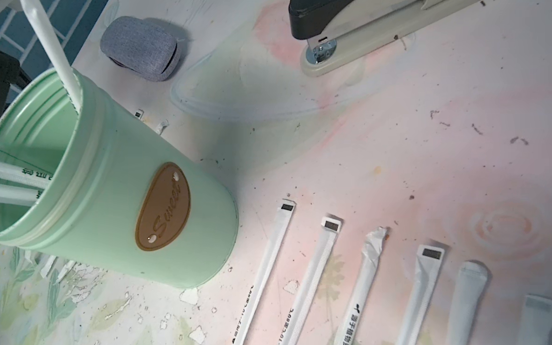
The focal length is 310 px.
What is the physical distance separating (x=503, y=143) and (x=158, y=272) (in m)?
0.255

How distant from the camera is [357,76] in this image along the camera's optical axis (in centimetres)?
29.8

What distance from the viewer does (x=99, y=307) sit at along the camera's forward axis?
0.313m

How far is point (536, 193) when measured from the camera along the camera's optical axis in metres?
0.205

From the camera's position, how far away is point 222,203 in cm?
26.8

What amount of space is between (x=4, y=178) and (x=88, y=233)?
0.074 m

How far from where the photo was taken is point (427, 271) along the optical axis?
207 mm

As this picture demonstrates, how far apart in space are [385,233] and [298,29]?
0.557ft

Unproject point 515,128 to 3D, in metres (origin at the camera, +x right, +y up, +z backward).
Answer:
(0.156, 0.025, -0.228)

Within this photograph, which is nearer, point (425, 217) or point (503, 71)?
point (425, 217)

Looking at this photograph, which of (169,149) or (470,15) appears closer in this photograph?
(169,149)

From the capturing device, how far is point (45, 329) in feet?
1.093

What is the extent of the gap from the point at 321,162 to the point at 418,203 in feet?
0.269

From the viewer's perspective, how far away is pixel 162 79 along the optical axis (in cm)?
41.7

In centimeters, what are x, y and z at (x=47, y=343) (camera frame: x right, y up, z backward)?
(-26.9, -18.7, -32.4)

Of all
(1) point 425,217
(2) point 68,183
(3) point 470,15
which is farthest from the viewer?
(3) point 470,15

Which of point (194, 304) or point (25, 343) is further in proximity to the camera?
point (25, 343)

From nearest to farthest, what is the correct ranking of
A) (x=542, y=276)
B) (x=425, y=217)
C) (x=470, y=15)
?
1. (x=542, y=276)
2. (x=425, y=217)
3. (x=470, y=15)

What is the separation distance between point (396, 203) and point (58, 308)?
1.267ft

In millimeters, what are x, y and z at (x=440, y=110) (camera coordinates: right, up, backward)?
(121, 40, -253)

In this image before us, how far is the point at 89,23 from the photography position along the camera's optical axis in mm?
645

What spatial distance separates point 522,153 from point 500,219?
0.143 ft

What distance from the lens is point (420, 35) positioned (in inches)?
11.40
